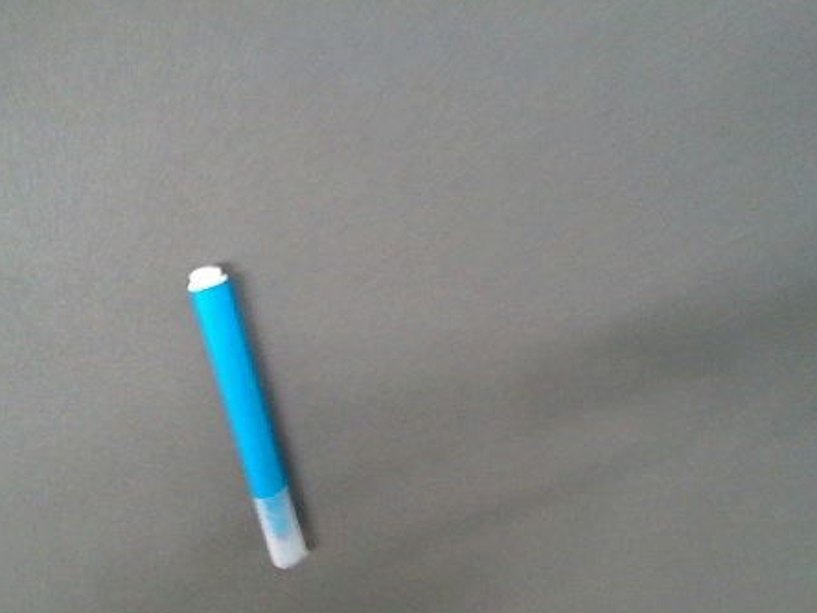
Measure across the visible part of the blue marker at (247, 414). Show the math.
Real size ≈ 13.6 cm
Endpoints: (204, 267), (291, 565)
Apparent size = √((291 - 204)² + (565 - 267)²) = 310 px
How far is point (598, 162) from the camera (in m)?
0.25
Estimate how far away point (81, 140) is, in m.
0.27
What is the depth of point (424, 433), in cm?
29.6
